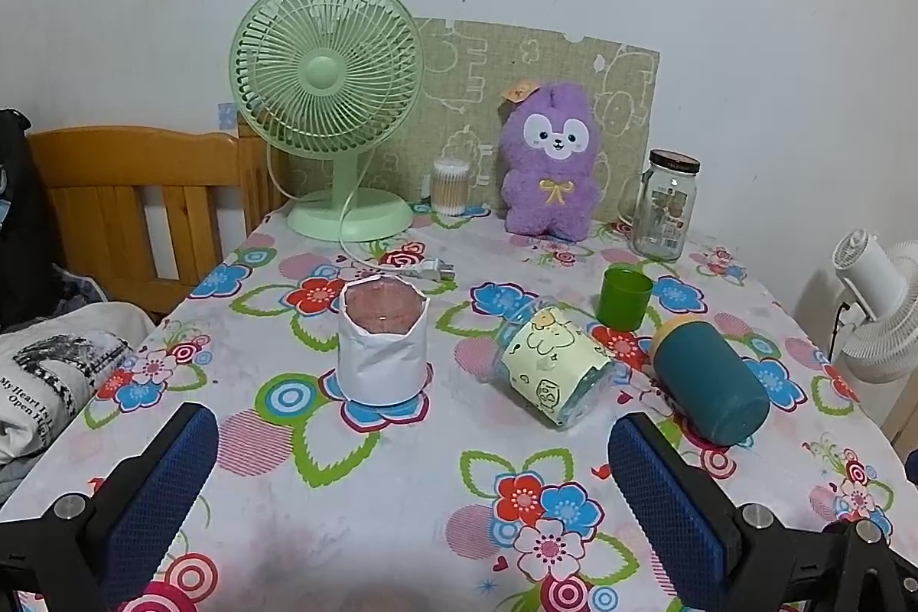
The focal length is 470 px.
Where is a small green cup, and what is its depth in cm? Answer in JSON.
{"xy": [624, 286], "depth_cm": 44.1}
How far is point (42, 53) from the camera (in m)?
0.662
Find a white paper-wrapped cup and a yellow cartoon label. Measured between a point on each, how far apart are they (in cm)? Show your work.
White paper-wrapped cup: at (382, 369), depth ~ 31.3 cm
Yellow cartoon label: at (548, 359), depth ~ 29.8 cm
Gap in the image plane ~ 11.0 cm
Depth gap = 31.3 - 29.8 = 1.5 cm
Total distance = sqrt(gap in the image plane**2 + depth gap**2) = sqrt(11.0**2 + 1.5**2) = 11.1 cm
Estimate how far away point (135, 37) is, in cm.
64.8
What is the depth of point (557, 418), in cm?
29.6
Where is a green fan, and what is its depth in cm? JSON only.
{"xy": [327, 58], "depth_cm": 44.7}
